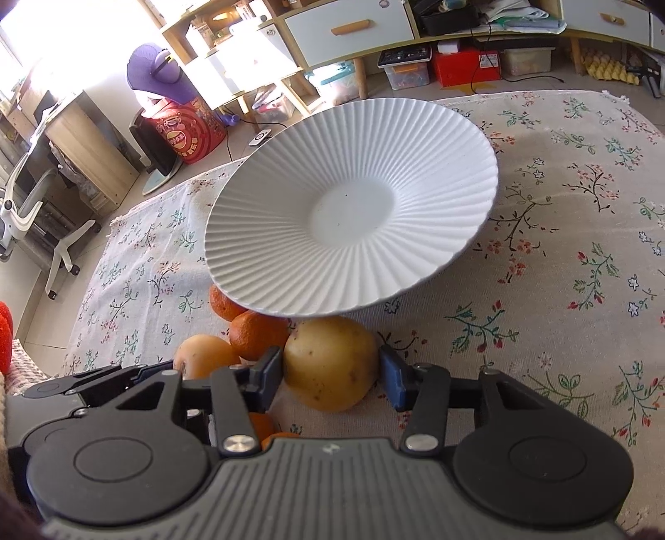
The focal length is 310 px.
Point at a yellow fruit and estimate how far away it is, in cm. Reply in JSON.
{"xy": [331, 355], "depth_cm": 12.6}
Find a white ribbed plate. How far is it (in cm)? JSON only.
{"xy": [368, 195], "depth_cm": 22.8}
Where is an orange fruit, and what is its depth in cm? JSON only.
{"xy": [252, 332], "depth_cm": 18.0}
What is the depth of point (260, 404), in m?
0.10
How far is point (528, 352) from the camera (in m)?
0.13
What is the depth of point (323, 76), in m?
0.91
